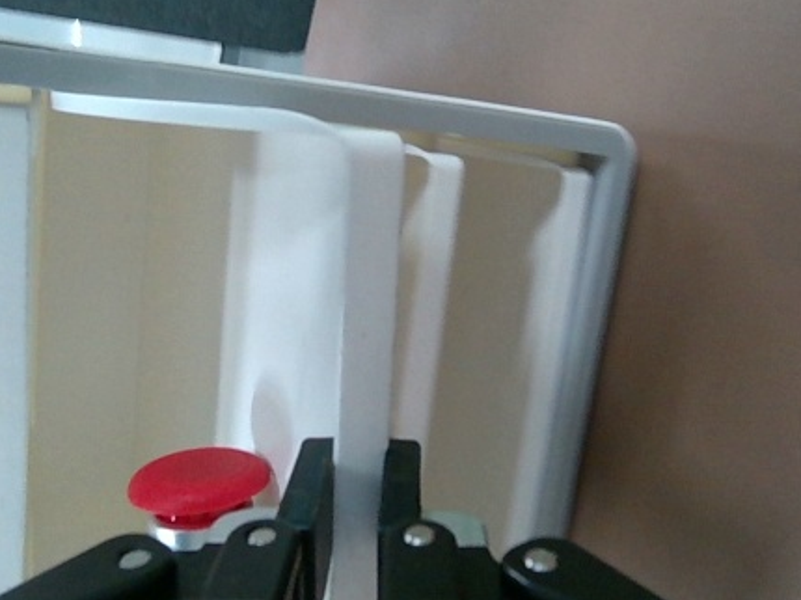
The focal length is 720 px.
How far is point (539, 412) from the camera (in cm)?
30.3
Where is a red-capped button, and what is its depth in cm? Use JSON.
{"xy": [194, 487], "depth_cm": 21.1}
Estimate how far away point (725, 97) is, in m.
0.253
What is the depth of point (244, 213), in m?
0.272
